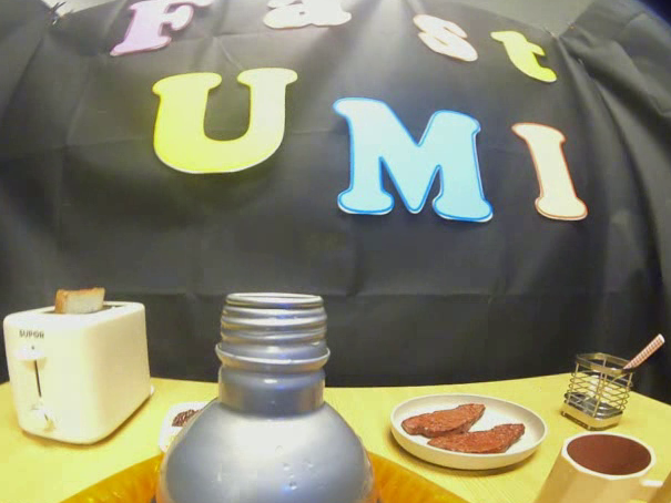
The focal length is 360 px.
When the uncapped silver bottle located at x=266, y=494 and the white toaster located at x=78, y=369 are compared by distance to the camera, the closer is the uncapped silver bottle.
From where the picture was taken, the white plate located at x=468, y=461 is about 279 mm away.
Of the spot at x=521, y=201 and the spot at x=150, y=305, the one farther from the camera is the spot at x=521, y=201.
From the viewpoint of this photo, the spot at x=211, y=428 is 80 mm away.
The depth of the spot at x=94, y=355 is 296 mm.
